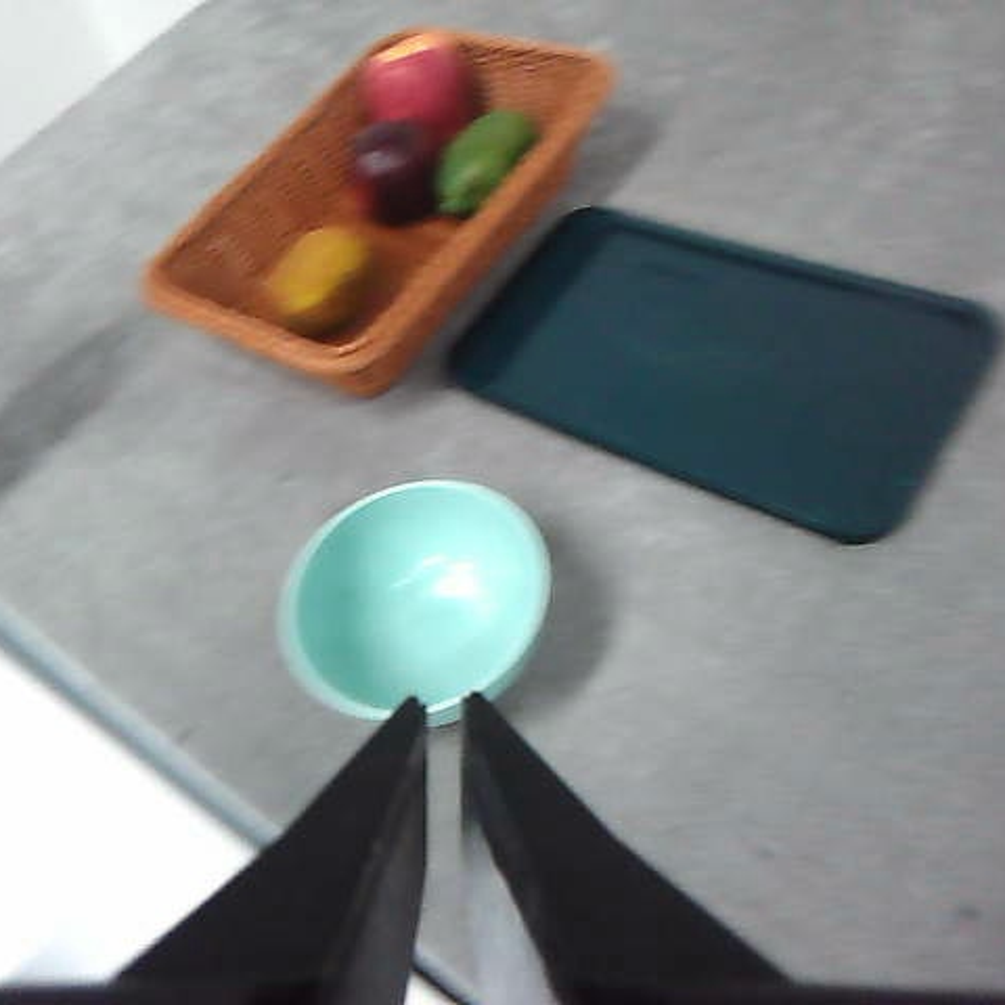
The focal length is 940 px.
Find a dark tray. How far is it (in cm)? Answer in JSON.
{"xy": [802, 388], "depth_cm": 49.7}
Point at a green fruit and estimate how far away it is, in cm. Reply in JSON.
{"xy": [495, 141], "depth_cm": 58.5}
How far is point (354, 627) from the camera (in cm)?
45.7
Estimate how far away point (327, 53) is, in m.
0.81
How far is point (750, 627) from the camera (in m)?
0.43
